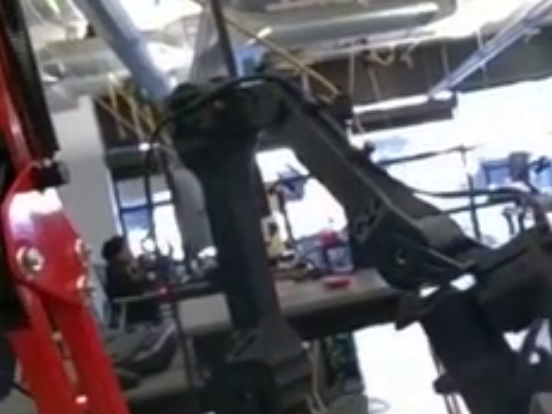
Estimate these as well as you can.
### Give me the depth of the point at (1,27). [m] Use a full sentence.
In this image, the depth of the point at (1,27) is roughly 0.27 m.

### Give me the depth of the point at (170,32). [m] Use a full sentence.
In this image, the depth of the point at (170,32) is roughly 4.80 m.

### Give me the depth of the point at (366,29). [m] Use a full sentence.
In this image, the depth of the point at (366,29) is roughly 5.34 m.

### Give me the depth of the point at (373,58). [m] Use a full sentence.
In this image, the depth of the point at (373,58) is roughly 5.57 m.

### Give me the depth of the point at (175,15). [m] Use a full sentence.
In this image, the depth of the point at (175,15) is roughly 4.80 m.

